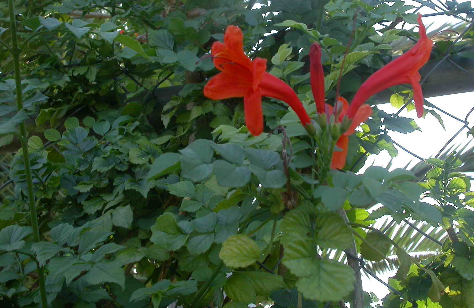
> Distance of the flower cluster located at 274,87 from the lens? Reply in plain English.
The flower cluster located at 274,87 lies at roughly 23.8 cm from the camera.
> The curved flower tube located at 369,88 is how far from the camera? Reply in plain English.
From where the picture was taken, the curved flower tube located at 369,88 is about 24.4 cm away.
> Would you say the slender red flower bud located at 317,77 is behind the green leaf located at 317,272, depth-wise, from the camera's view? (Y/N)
Y
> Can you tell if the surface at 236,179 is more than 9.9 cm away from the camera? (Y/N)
Y
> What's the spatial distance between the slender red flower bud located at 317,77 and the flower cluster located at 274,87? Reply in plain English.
Taking depth into account, the slender red flower bud located at 317,77 and the flower cluster located at 274,87 are 1.8 cm apart.
